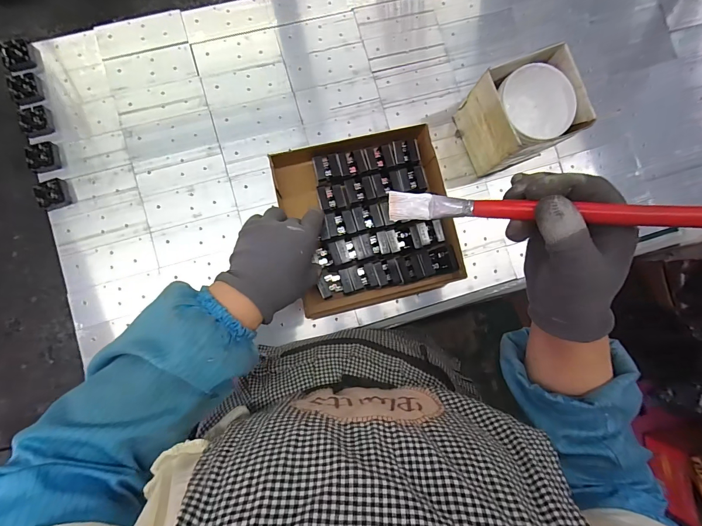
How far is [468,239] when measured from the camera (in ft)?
1.593

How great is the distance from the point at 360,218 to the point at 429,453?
11.66 inches

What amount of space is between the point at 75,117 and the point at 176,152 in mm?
143

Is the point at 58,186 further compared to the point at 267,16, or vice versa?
the point at 267,16

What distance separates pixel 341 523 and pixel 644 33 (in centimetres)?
79.8

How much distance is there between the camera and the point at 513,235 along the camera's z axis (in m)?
0.255

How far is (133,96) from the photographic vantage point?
471 mm

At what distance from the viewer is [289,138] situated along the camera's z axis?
0.482 m

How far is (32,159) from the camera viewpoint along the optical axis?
0.445 m

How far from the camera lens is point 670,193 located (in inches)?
20.26

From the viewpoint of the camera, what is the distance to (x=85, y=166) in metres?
0.459

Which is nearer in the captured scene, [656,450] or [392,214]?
[392,214]

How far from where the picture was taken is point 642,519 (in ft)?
0.768

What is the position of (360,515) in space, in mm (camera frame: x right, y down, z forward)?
(5, 130, 172)

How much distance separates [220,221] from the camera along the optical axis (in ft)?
1.523

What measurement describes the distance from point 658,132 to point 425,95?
0.366 m

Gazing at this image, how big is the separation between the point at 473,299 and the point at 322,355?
0.267 metres

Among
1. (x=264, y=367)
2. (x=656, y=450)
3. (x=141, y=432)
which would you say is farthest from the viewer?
(x=656, y=450)

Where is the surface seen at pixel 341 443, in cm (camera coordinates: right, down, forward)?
(-0.6, 11.1, 20.5)

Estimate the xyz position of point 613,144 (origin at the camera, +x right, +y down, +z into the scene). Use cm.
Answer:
(41.2, -18.6, 52.6)

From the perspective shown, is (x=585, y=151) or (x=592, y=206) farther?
(x=585, y=151)

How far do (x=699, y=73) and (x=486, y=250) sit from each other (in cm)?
49.1

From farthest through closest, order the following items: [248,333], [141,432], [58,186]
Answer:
1. [58,186]
2. [248,333]
3. [141,432]
